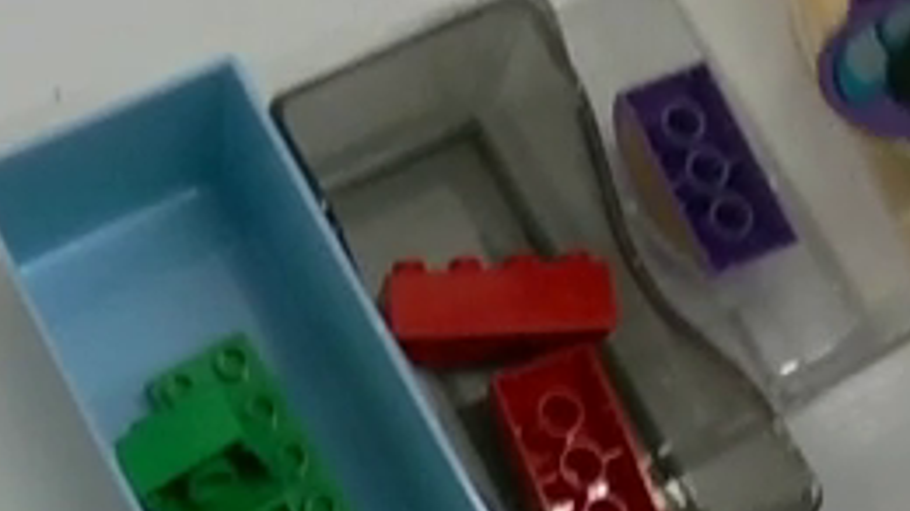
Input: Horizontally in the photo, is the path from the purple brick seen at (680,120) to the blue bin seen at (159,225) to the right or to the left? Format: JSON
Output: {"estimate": "left"}
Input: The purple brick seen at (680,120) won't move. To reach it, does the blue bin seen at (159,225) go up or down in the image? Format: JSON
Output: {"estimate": "up"}
